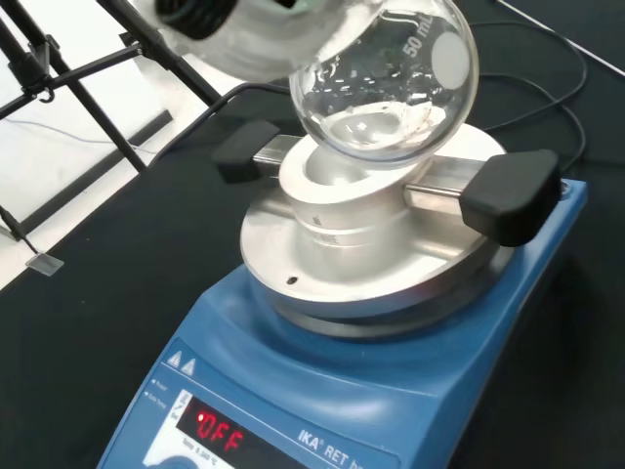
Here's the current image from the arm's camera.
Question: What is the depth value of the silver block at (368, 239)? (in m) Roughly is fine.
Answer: Its depth is about 0.28 m.

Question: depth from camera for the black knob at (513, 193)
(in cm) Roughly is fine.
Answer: Its depth is about 23 cm.

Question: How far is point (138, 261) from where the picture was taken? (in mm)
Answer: Point (138, 261) sits about 505 mm away.

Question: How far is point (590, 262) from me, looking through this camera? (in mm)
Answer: It's about 351 mm away.

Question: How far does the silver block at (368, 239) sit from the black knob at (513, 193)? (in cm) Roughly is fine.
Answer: That's roughly 7 cm.

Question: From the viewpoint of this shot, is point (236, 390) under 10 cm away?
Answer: No.

